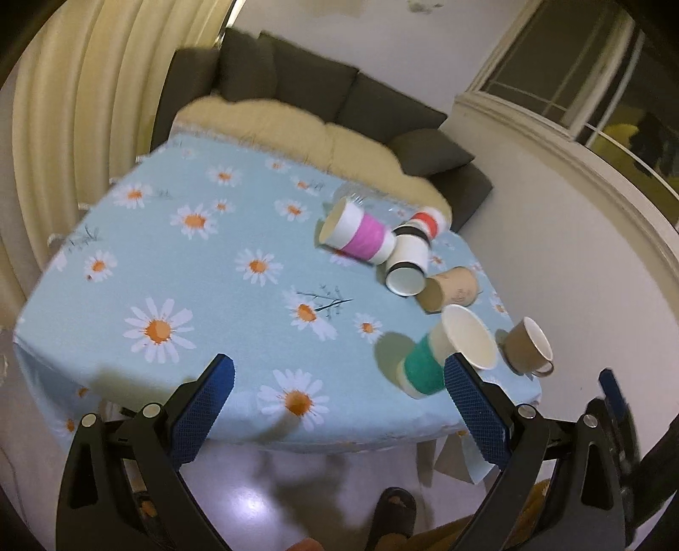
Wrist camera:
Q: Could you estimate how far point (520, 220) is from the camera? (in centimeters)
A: 80.9
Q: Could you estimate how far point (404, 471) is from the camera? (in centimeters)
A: 58.7
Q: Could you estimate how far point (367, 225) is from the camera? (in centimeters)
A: 34.2
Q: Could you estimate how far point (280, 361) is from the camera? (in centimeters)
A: 22.1
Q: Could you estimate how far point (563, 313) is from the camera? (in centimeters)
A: 60.0
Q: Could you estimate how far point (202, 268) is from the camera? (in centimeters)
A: 24.4
